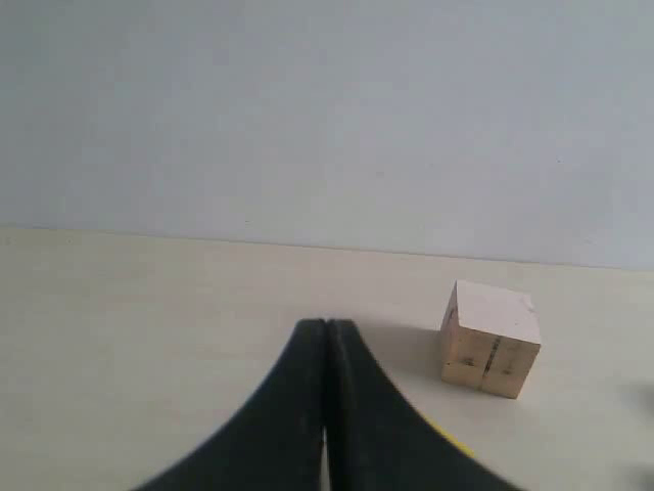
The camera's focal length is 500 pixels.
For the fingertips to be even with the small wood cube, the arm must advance 322mm.
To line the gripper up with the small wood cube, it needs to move 158mm right.
